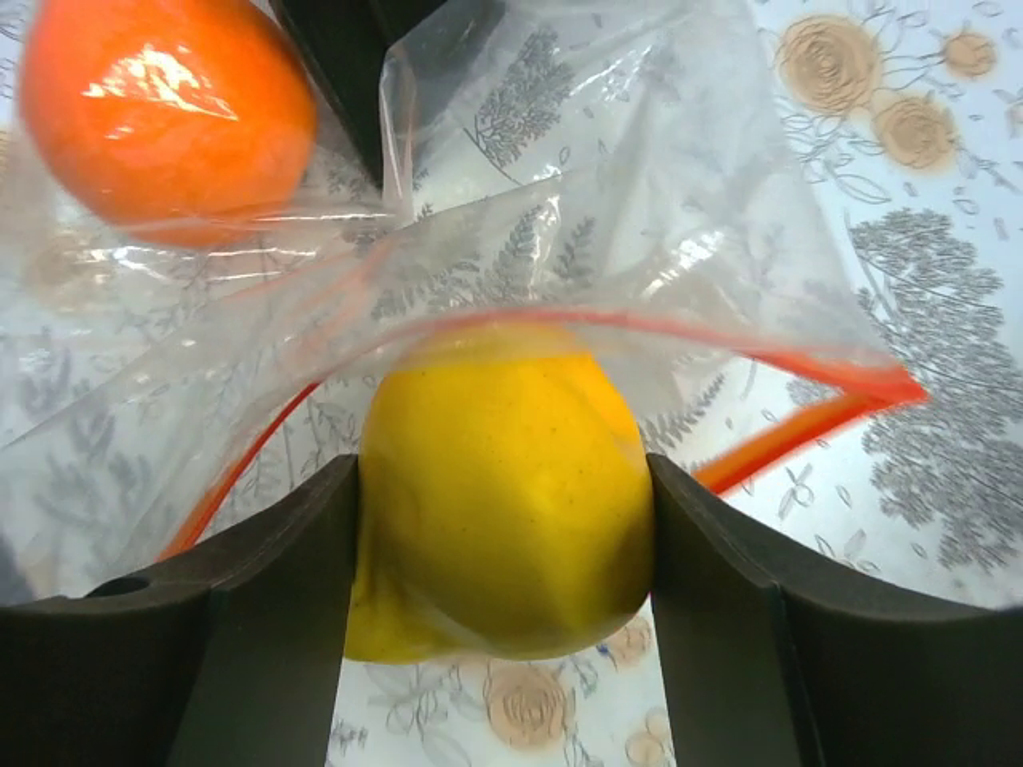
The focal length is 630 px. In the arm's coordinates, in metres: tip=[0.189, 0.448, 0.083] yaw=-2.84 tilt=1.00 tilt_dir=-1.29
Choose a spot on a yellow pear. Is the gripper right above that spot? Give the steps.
Yellow pear: pixel (505, 534)
Spot straight below the gripper: (506, 471)
Offset right in the picture ≈ 0.000 m
Offset up in the picture ≈ -0.011 m
Picture right, in the arm's axes = (cos(yaw), sin(yaw)) = (cos(-2.84), sin(-2.84)) = (-0.955, -0.297)
Picture up, in the arm's axes = (-sin(yaw), cos(yaw)) = (0.297, -0.955)
Move = offset right × picture right + offset up × picture up = 0.000 × (-0.955, -0.297) + (-0.011) × (0.297, -0.955) = (-0.003, 0.011) m
Goal = tip + move = (0.189, 0.448) + (-0.003, 0.011) = (0.186, 0.459) m
Distance to move = √((-0.003)² + 0.011²) = 0.011 m
Lined up (within 0.02 m)? 0.011 < 0.02, so yes
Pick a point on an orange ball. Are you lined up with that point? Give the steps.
Orange ball: pixel (168, 111)
Spot straight below the gripper: (506, 471)
Offset right in the picture ≈ -0.083 m
Offset up in the picture ≈ 0.087 m
Picture right, in the arm's axes = (cos(yaw), sin(yaw)) = (cos(-2.84), sin(-2.84)) = (-0.955, -0.297)
Picture up, in the arm's axes = (-sin(yaw), cos(yaw)) = (0.297, -0.955)
Move = offset right × picture right + offset up × picture up = -0.083 × (-0.955, -0.297) + 0.087 × (0.297, -0.955) = (0.105, -0.058) m
Goal = tip + move = (0.189, 0.448) + (0.105, -0.058) = (0.294, 0.390) m
Distance to move = √(0.105² + (-0.058)²) = 0.120 m
Lined up (within 0.02 m)? 0.120 ≥ 0.02, so no
